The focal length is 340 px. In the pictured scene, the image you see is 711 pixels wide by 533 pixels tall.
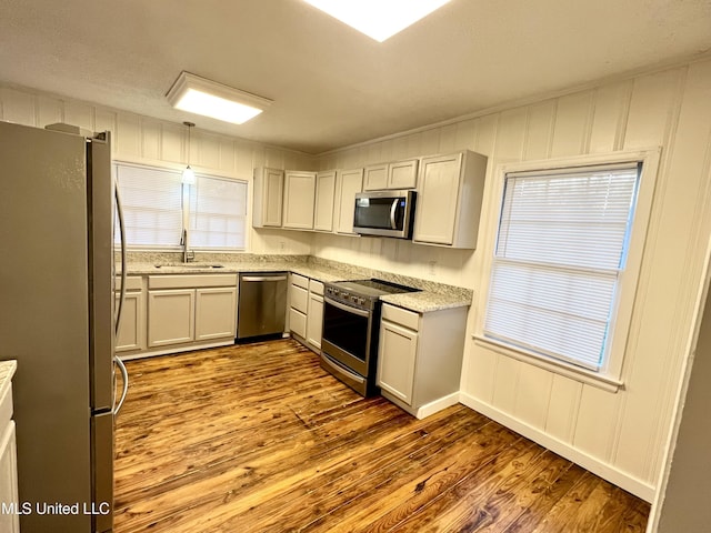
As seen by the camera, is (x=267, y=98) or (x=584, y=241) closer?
(x=584, y=241)

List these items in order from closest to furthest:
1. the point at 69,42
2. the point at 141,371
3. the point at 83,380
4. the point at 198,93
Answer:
the point at 83,380 < the point at 69,42 < the point at 198,93 < the point at 141,371

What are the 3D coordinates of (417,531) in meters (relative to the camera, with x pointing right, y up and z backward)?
(0.31, -1.34, -1.70)

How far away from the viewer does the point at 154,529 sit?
161cm

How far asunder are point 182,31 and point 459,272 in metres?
2.65

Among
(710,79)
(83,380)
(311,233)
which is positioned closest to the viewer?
(83,380)

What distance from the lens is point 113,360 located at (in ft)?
5.21

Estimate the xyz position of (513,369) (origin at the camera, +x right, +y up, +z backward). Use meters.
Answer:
(1.25, -0.81, -2.65)

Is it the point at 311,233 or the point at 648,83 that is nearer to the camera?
the point at 648,83

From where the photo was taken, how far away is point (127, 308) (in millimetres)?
3334

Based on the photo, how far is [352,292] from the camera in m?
3.14

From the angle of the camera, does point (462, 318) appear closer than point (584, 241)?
No

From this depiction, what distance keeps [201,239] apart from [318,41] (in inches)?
120

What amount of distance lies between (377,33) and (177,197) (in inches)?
126

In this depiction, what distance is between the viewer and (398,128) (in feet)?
11.4

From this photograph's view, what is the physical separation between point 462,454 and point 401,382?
678mm

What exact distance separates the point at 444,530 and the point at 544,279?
1739 millimetres

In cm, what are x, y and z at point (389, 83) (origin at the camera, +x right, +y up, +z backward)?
(25, 133, -244)

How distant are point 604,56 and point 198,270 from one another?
3818mm

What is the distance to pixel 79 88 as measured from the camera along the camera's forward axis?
2.91m

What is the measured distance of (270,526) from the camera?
65.8 inches

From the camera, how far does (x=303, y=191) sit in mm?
4480

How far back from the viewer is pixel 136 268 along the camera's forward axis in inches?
137
